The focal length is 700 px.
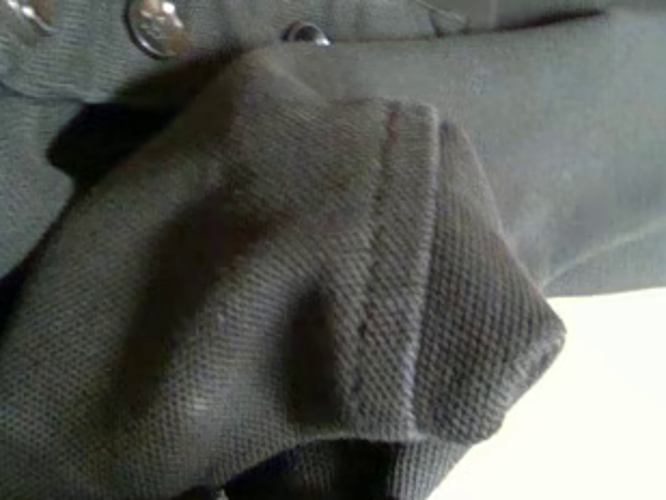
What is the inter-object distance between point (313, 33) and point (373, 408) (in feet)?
0.308

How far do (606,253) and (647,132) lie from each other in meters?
0.045

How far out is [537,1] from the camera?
208 millimetres

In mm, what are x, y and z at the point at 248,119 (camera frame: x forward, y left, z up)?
(108, 13, 20)

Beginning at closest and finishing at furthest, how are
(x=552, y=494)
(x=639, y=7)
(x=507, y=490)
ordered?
(x=639, y=7) < (x=507, y=490) < (x=552, y=494)

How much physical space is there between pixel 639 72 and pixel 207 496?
0.199 m

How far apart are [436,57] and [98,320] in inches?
3.90

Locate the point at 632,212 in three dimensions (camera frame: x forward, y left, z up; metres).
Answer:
(0.254, -0.106, 0.013)

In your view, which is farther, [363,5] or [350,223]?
[363,5]

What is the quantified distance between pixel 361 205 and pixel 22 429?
0.059 metres

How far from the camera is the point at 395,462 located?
10.4 cm

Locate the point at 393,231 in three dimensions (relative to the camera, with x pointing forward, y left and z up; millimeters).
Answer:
(94, -8, 2)

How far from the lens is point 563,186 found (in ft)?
0.711

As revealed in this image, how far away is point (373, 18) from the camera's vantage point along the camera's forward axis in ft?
0.549

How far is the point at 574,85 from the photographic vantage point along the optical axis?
7.98 inches

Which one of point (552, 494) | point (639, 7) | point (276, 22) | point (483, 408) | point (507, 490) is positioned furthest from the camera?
point (552, 494)

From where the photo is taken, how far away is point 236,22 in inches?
5.55

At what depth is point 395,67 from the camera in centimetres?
15.1

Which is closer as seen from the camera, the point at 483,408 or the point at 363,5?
the point at 483,408

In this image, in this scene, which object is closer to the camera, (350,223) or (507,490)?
(350,223)

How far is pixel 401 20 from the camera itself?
17.4 cm

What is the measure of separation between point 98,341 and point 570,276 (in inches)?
7.52

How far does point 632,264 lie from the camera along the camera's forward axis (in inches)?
11.15
